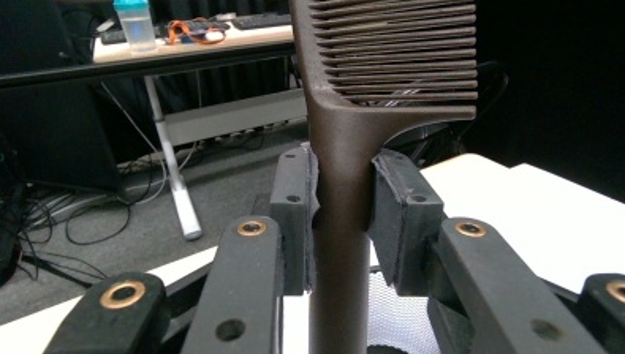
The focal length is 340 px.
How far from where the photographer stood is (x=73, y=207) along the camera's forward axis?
1.606 metres

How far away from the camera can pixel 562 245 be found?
394mm

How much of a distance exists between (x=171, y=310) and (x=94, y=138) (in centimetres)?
153.6

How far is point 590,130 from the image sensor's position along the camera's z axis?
1088mm

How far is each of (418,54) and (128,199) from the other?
1.766 metres

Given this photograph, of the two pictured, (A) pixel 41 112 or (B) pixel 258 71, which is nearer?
(A) pixel 41 112

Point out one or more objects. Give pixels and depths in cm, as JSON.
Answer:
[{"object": "dark brown plastic comb", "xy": [355, 146], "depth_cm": 9.6}]

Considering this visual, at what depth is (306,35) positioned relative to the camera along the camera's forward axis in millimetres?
100

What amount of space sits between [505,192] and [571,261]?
13.7 centimetres

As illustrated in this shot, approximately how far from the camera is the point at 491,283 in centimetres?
5.7

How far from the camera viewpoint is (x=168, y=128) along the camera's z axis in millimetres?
1523

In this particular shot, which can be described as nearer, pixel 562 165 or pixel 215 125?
pixel 562 165

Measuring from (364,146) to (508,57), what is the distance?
1492 mm

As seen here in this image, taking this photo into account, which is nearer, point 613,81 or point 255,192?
point 613,81

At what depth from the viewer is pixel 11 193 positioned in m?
1.510

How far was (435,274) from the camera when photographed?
74 millimetres

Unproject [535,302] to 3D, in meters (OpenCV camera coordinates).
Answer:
(0.035, 0.020, 0.053)

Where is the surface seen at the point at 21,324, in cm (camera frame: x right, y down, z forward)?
(-30.0, 15.3, 35.7)
